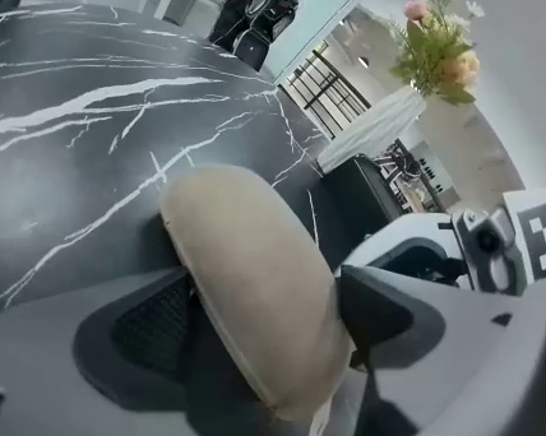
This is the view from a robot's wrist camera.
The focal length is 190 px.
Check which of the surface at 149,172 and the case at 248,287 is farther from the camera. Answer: The surface at 149,172
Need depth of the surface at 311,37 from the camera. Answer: 90.2 inches
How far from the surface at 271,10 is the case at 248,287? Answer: 59.3 inches
